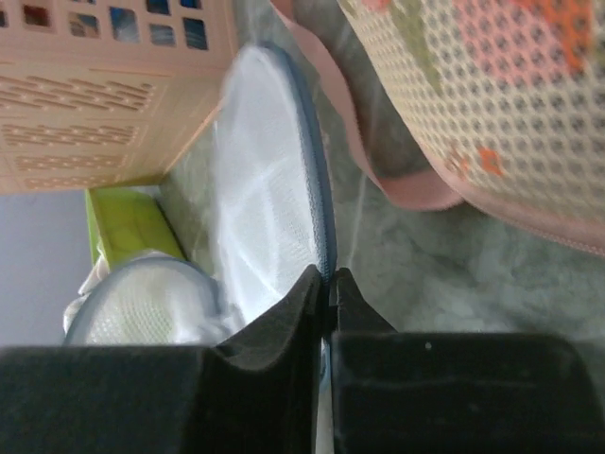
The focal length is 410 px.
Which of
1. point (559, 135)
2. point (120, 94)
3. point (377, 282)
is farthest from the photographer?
point (120, 94)

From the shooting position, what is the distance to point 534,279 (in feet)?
0.374

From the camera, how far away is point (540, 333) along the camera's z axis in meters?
0.114

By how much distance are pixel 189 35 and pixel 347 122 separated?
14.8 centimetres

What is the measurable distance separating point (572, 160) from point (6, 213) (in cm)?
84.6

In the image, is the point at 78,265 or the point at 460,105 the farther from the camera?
the point at 78,265

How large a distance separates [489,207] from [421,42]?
38mm

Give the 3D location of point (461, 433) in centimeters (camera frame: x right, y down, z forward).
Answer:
(1.1, 1.5, 2.8)

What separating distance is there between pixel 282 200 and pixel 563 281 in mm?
123

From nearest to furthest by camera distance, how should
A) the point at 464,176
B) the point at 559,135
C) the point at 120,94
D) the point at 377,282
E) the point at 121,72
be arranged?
the point at 559,135 → the point at 464,176 → the point at 377,282 → the point at 121,72 → the point at 120,94

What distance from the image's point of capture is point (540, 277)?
0.369ft

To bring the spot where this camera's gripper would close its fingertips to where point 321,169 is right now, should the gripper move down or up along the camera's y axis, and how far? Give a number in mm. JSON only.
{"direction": "up", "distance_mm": 39}

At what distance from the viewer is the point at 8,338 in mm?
729

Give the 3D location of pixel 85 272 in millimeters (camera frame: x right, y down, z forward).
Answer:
(-386, 82, 777)

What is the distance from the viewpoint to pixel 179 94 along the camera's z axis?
28.8 centimetres

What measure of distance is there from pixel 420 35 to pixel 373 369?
0.075 metres

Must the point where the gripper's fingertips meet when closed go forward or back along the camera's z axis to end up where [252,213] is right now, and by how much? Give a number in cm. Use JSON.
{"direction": "forward", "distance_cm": 7.6}

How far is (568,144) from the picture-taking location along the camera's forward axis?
5.8cm

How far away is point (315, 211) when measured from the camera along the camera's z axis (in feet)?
0.474

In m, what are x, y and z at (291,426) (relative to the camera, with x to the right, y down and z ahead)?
(-0.001, 0.030, 0.062)

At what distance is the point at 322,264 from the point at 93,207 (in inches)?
17.00

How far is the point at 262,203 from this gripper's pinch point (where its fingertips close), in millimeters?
77

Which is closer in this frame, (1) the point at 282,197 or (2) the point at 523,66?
(2) the point at 523,66

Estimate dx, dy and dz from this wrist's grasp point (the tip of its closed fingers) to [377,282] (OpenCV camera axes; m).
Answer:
(0.023, 0.007, 0.030)

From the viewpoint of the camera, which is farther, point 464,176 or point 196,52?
point 196,52

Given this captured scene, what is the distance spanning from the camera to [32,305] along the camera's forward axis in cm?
74.2

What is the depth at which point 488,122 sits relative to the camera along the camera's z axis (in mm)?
72
